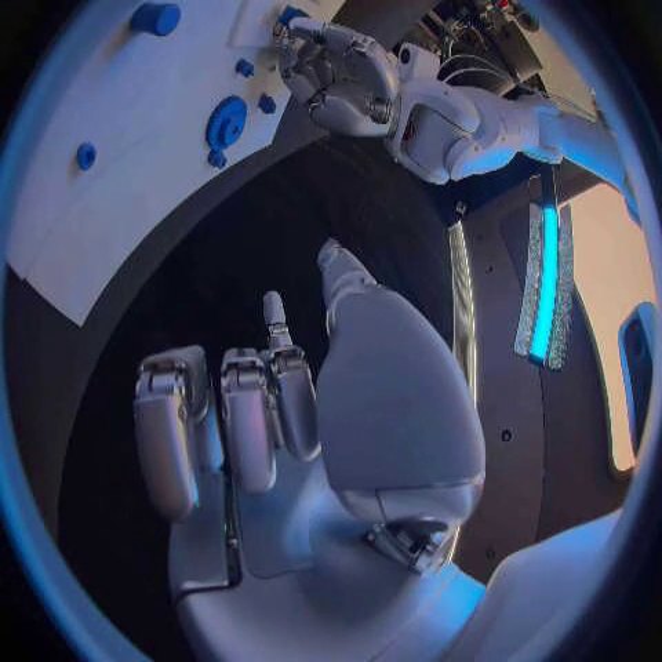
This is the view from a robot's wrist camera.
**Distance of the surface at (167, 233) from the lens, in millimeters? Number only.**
212

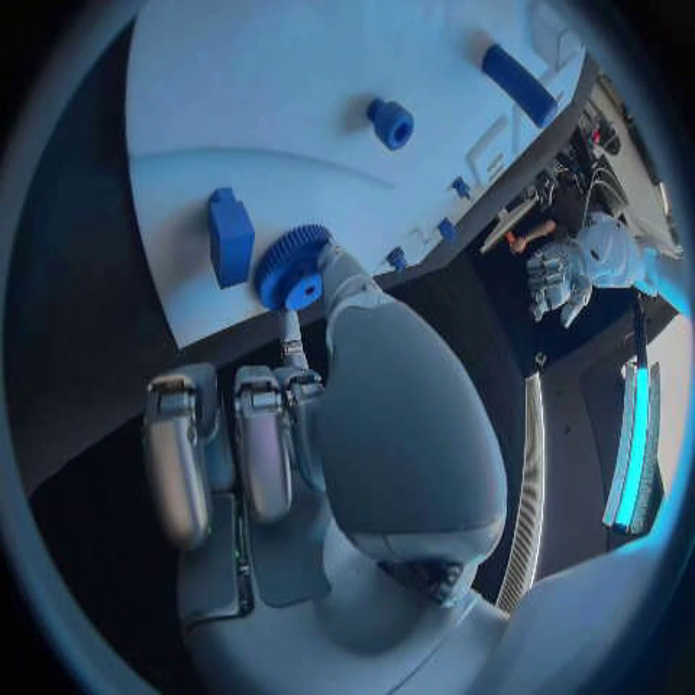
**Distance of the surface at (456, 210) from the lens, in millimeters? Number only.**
230

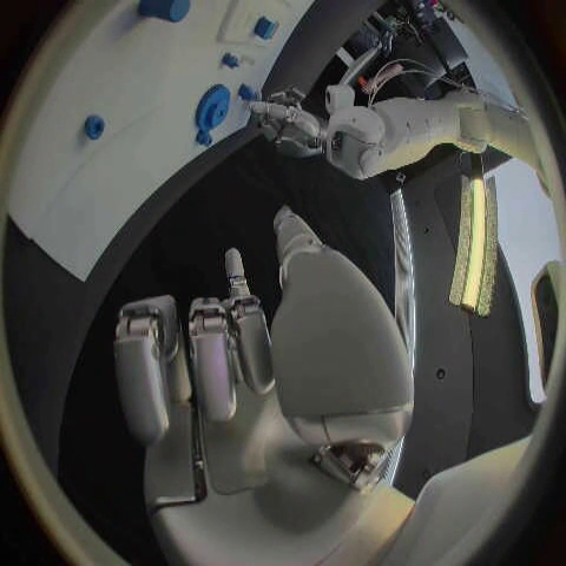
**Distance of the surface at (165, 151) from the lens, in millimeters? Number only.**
151

